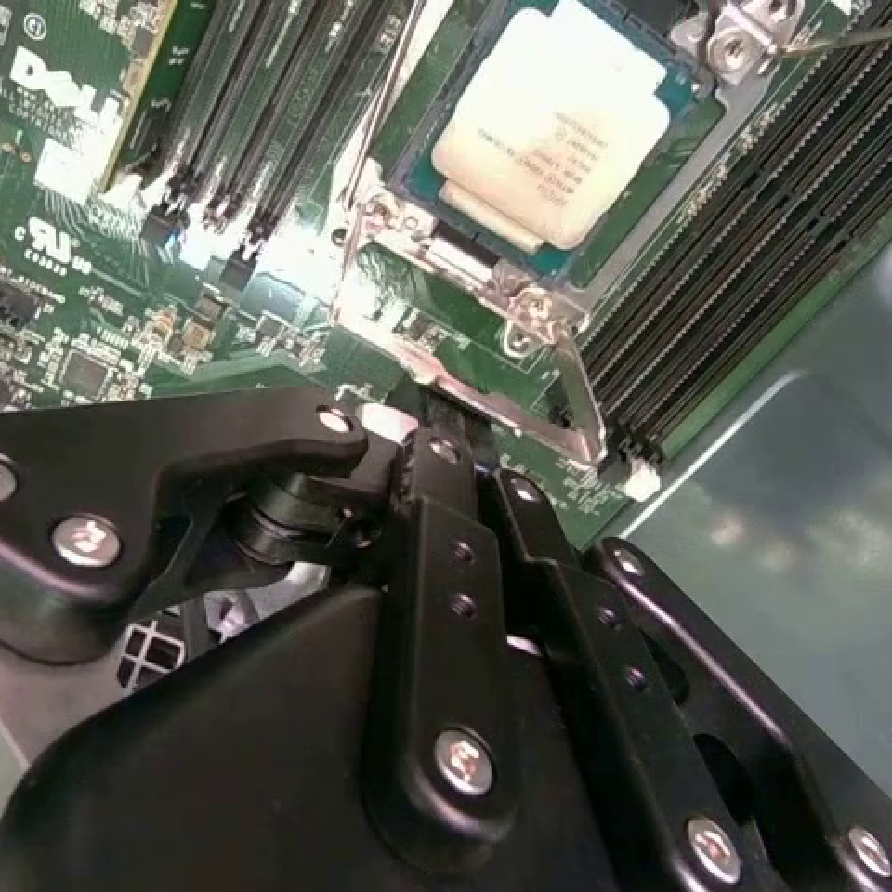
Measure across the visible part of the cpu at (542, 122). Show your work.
True size ≈ 4.4 cm
Opposite edges: (474, 77), (630, 181)
Size in pixels = sqrt((630 - 474)^2 + (181 - 77)^2) = 187 px
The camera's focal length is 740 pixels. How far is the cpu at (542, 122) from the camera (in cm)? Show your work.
Distance = focal length * true size / size in pixels = 740 * 4.4 / 187 = 17.4 cm
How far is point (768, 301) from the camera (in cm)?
19.5
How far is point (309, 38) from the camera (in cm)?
16.4
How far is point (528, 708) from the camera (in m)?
0.083
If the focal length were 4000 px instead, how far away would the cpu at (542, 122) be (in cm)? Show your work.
Distance = focal length * true size / size in pixels = 4000 * 4.4 / 187 = 94.1 cm
